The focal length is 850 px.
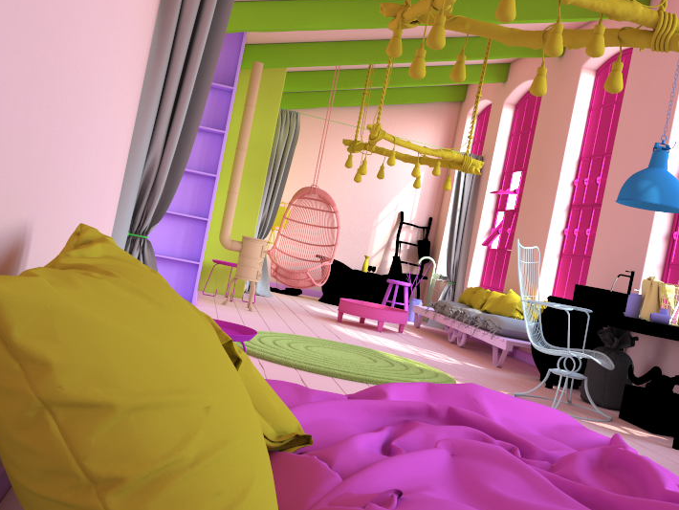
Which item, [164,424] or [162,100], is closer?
[164,424]

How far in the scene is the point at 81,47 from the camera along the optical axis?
236 centimetres

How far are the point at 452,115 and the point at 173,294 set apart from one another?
13.7m

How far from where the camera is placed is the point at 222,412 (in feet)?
4.70

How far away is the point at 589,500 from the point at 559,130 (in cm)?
882

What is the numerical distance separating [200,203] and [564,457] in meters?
7.14

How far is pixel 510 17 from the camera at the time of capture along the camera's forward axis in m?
4.15

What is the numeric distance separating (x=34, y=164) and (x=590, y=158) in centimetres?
876

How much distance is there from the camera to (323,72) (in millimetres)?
12325

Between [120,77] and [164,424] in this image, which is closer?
[164,424]

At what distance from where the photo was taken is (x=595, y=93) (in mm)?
10183

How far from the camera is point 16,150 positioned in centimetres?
182

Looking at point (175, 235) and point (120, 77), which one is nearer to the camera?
point (120, 77)

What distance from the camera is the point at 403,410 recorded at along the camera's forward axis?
8.67 feet

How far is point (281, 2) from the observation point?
817cm

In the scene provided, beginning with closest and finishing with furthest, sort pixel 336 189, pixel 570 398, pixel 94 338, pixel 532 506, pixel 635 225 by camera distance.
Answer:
pixel 94 338 → pixel 532 506 → pixel 570 398 → pixel 635 225 → pixel 336 189

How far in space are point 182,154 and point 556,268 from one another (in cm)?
675

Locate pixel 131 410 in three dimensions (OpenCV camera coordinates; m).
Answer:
(-0.31, 0.23, 1.26)

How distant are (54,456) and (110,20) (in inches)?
76.2

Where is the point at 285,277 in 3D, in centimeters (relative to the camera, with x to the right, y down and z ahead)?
(-68, 29, 1058)

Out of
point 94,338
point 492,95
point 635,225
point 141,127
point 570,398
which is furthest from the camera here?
point 492,95

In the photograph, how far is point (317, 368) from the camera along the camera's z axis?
594cm

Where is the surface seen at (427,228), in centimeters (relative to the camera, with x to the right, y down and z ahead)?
(154, -47, 1485)
